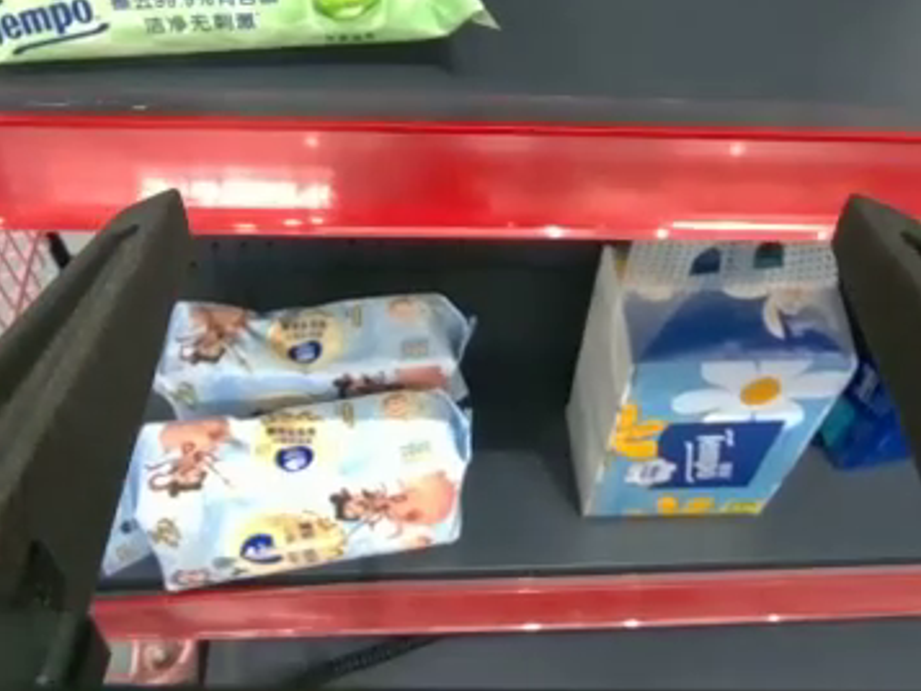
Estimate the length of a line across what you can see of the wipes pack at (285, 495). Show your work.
Physical size ≈ 10.6 cm
Opposite edges: (275, 412), (295, 568)
Size in the image = √((295 − 275)² + (568 − 412)²) = 157 px
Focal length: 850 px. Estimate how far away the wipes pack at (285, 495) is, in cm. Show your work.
Distance = focal length × physical size ÷ size in the image = 850 × 10.6 ÷ 157 = 57.4 cm
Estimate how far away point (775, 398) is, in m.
0.520
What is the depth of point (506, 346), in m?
0.725
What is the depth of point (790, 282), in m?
0.513
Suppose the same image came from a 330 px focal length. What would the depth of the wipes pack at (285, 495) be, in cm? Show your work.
Distance = focal length × physical size ÷ size in the image = 330 × 10.6 ÷ 157 = 22.3 cm
